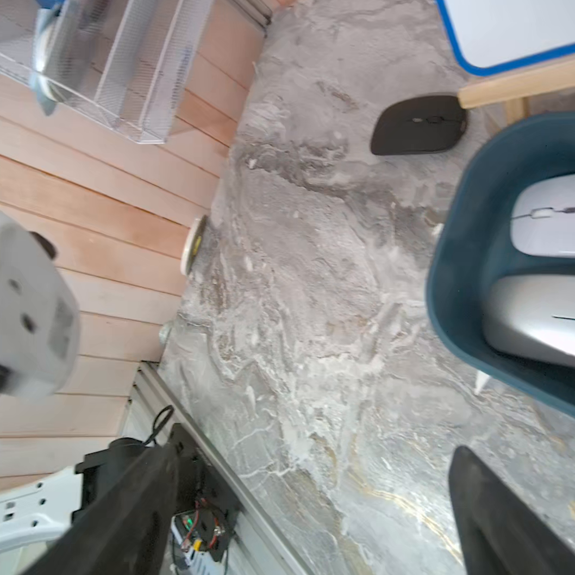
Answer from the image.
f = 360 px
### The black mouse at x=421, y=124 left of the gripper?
Nope

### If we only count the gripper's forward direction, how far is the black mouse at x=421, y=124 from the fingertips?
Roughly 0.332 m.

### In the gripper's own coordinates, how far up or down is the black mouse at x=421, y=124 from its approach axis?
0.034 m up.

